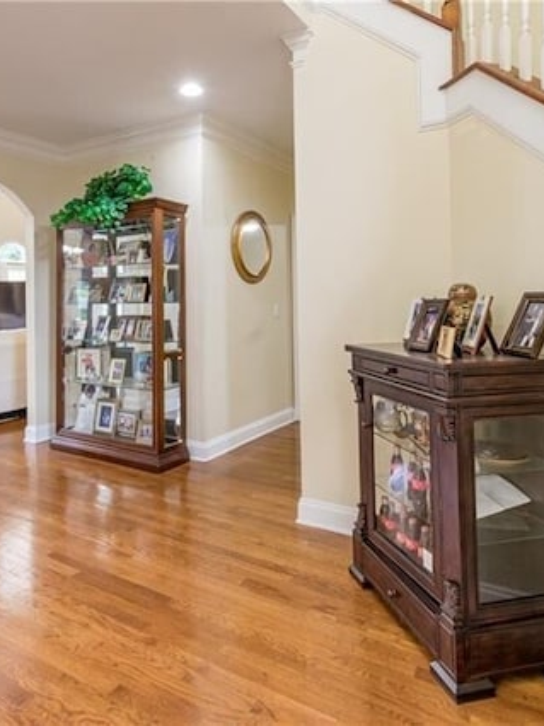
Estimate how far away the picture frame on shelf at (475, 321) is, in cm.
183.8
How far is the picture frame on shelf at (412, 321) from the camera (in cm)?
218.5
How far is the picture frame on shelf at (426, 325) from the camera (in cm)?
203.1
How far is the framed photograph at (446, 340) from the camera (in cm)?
185.0
